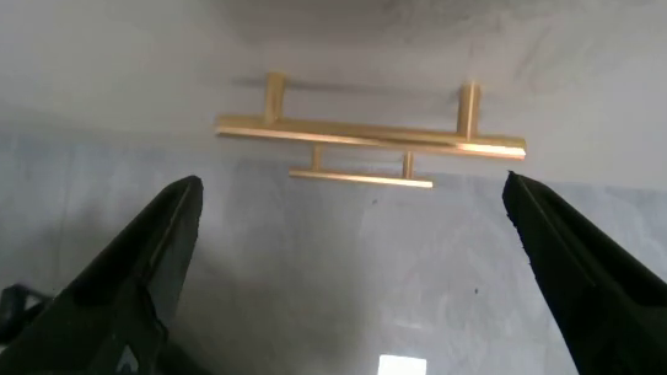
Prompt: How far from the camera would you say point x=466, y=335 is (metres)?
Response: 0.587

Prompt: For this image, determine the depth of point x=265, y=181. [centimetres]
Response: 60.2

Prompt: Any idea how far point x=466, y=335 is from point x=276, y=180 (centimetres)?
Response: 36.1

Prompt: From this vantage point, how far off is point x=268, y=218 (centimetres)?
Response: 60.4

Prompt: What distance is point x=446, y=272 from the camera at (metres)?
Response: 0.582

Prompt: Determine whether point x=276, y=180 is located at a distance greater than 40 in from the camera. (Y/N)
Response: N

